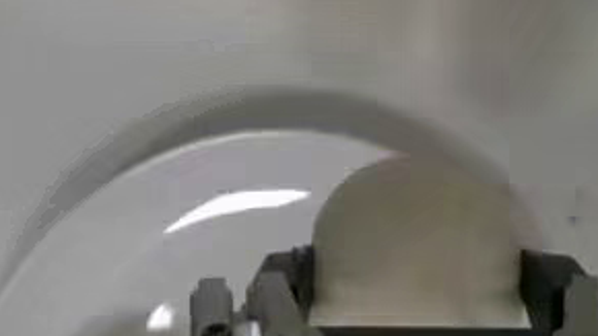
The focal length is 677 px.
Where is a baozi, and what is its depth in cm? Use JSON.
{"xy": [417, 244], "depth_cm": 20.8}
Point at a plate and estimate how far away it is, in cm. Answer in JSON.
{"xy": [132, 219], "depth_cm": 35.6}
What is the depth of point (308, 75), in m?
0.394
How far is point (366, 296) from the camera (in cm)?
20.8
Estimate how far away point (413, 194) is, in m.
0.223
